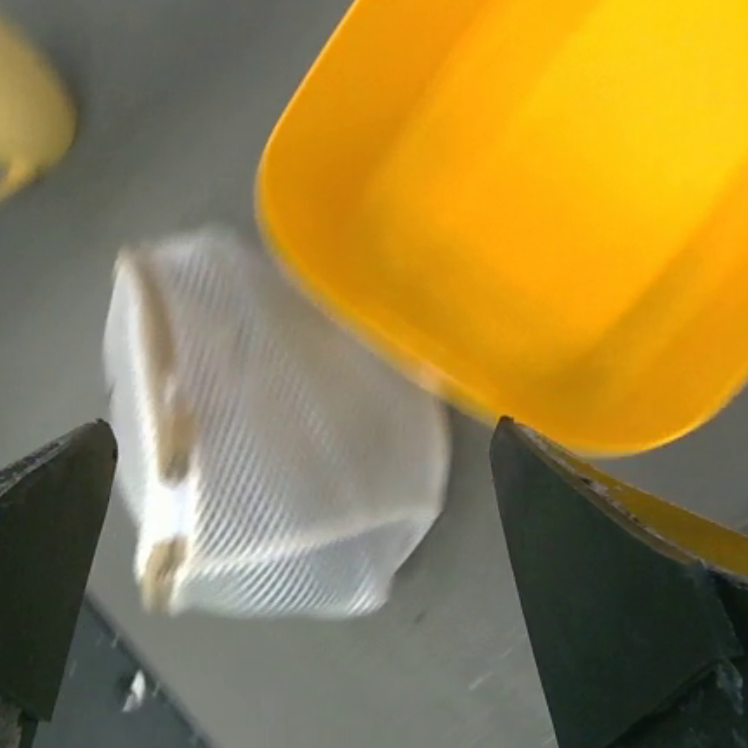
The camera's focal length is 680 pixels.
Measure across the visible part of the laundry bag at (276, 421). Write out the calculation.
True span ≈ 16.6 cm
Opposite edges: (276, 264), (276, 616)
Span in the image = 616 - 264 = 352 px
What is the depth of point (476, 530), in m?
0.363
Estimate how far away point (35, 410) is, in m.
0.433
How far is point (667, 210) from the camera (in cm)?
35.8
